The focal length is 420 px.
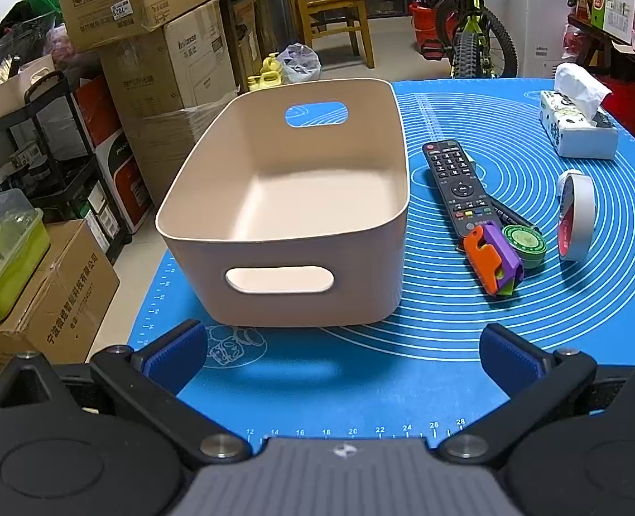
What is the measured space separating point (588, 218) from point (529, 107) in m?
0.399

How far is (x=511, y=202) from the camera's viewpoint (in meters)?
0.451

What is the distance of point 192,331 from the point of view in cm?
12.9

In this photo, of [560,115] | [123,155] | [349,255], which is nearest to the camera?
[349,255]

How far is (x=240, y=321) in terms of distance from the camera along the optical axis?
14.30 inches

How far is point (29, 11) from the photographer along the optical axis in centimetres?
92.4

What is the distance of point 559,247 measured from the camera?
379 millimetres

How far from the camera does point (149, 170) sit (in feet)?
4.141

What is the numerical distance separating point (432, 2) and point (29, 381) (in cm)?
247.3

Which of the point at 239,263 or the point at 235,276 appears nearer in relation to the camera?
the point at 239,263

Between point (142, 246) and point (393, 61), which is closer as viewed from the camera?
point (142, 246)

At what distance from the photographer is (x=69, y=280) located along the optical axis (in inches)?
36.46

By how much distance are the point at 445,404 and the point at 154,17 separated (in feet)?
3.423

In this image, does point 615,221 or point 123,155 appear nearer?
point 615,221

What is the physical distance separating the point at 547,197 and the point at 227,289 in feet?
1.246

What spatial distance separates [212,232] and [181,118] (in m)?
0.828

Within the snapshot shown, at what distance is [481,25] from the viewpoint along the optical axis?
1072 millimetres

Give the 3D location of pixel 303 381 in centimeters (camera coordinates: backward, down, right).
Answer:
(-33.1, 10.1, -1.2)

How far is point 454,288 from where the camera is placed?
37.4 cm

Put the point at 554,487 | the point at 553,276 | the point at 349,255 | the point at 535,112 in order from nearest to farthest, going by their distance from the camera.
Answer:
the point at 554,487 < the point at 349,255 < the point at 553,276 < the point at 535,112

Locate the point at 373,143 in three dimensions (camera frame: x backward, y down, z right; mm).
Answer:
(-523, -148, 71)

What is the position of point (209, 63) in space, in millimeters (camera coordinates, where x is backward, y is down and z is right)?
(-1181, -605, -349)

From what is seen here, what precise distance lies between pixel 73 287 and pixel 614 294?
3.591ft
